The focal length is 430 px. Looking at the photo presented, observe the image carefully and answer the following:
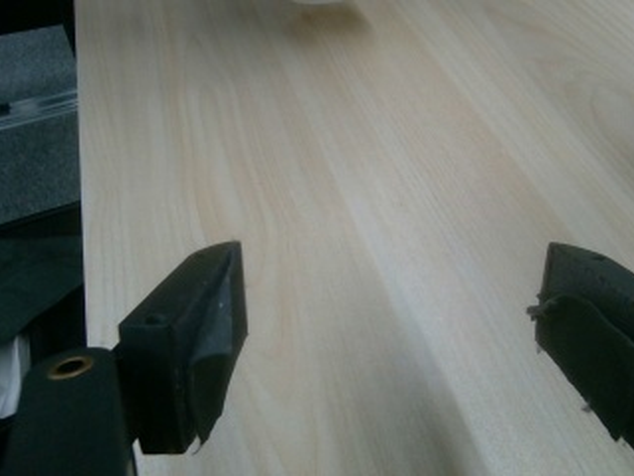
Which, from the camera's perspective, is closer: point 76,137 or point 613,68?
point 613,68

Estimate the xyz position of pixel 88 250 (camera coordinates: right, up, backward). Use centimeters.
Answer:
(-9.2, -0.5, -18.1)

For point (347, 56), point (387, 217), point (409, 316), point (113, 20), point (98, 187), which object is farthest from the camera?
point (113, 20)

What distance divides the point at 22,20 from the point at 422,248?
138.4 cm

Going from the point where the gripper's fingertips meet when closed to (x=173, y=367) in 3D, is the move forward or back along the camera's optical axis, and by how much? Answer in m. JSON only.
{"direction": "back", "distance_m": 0.043}

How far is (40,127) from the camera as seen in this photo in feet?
3.674

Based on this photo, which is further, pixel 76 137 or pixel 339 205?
pixel 76 137

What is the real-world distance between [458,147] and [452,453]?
5.08 inches

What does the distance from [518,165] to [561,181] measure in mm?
20

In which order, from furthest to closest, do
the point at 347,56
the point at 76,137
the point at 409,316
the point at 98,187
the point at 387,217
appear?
the point at 76,137 > the point at 347,56 > the point at 98,187 > the point at 387,217 > the point at 409,316

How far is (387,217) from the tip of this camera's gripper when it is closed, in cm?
7.0

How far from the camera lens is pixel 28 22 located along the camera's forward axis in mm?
1167

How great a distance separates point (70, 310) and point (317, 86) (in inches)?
7.98

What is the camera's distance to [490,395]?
0.450ft

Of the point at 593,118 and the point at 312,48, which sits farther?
the point at 312,48

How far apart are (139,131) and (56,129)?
1.077m

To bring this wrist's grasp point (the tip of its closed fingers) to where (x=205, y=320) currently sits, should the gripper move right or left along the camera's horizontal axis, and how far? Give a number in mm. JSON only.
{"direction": "left", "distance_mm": 38}

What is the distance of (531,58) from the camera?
8.85 inches

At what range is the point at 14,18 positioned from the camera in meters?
1.146

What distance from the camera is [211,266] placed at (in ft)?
0.289

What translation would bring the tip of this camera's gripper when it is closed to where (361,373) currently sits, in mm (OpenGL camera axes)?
(-3, -38, -34)

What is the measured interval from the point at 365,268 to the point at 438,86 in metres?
0.114

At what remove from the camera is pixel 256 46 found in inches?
9.72

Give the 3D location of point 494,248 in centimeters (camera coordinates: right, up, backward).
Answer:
(7.1, -0.4, -16.5)

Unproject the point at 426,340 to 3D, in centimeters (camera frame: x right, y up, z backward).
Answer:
(3.9, -3.6, -14.9)

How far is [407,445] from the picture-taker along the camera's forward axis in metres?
0.132

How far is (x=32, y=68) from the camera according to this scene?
1.246 m
